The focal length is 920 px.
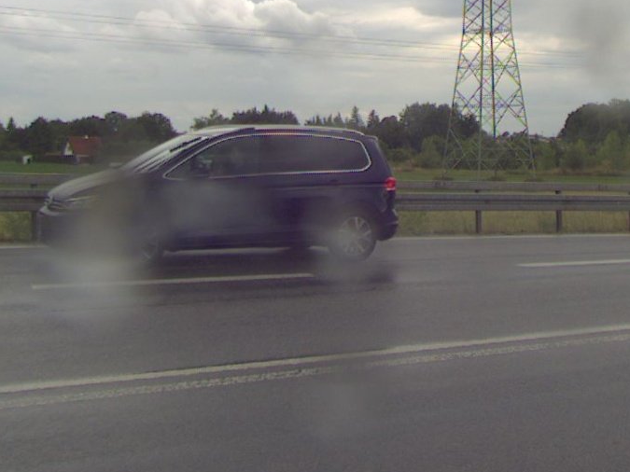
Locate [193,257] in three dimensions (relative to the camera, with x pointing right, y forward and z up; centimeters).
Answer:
(-139, 1082, -23)

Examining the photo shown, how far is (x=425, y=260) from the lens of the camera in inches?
449

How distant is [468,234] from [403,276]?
5.01 m

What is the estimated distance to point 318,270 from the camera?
1019 centimetres

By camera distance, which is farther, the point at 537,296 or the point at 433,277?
the point at 433,277

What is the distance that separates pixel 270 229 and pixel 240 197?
0.53 m

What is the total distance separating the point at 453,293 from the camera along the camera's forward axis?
8748 mm

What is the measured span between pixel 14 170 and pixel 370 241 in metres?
5.21

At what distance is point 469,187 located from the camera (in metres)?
16.8

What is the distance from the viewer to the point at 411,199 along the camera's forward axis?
12.0m

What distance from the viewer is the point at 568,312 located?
762cm

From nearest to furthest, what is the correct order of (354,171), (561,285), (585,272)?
(561,285) → (585,272) → (354,171)

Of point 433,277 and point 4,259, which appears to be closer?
point 433,277

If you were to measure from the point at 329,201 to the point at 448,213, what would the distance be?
1829mm

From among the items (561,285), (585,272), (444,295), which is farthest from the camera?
(585,272)

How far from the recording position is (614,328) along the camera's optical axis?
288 inches

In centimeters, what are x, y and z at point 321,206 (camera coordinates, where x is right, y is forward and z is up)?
(10, 1142, 35)

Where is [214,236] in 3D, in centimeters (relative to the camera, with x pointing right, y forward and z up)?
(-117, 1087, 0)

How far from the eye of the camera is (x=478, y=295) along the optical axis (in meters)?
8.69

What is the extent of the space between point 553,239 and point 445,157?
260 cm

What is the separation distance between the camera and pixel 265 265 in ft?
34.6

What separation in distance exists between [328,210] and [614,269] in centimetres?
350

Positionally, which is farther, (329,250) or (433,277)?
(329,250)
